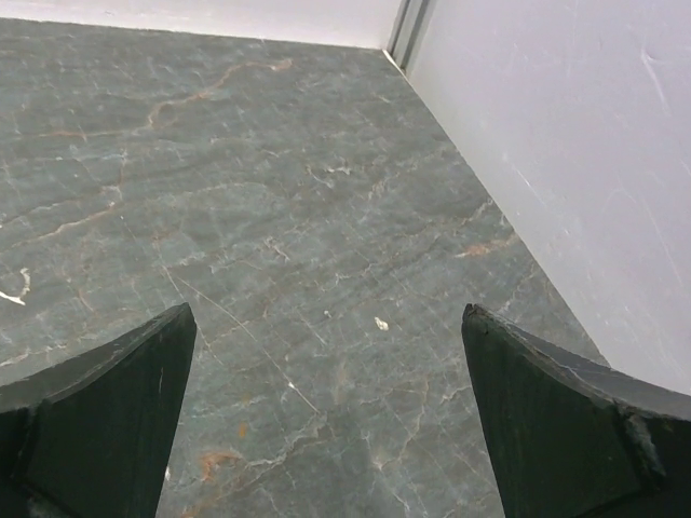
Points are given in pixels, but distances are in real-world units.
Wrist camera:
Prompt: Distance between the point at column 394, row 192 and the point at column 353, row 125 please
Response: roughly 9.3 cm

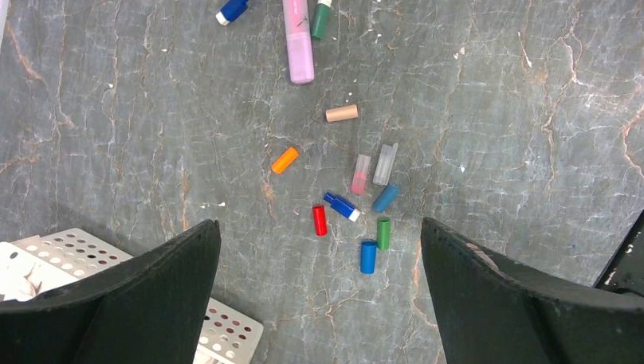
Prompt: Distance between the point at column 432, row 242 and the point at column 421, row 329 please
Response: roughly 27.9 cm

